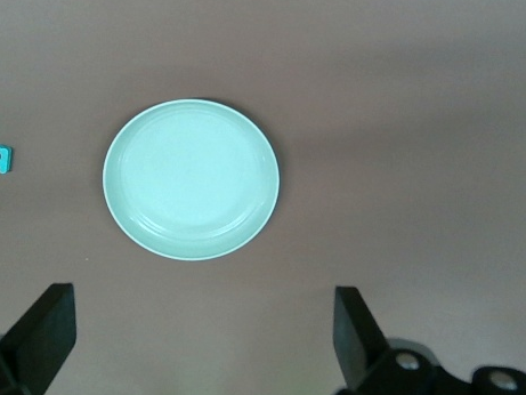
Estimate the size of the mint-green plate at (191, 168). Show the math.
Actual span ≈ 19.8 cm
Edge pixels: (103, 179), (278, 179)
Span in pixels = 278 - 103 = 175 px
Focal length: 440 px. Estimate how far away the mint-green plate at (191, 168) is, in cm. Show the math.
Depth = focal length · actual span / span in pixels = 440 · 19.8 / 175 = 49.8 cm
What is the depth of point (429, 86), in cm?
50.1
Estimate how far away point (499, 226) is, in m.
0.56
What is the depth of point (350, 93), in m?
0.50
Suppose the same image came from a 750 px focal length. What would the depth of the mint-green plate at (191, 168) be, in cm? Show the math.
Depth = focal length · actual span / span in pixels = 750 · 19.8 / 175 = 84.9 cm
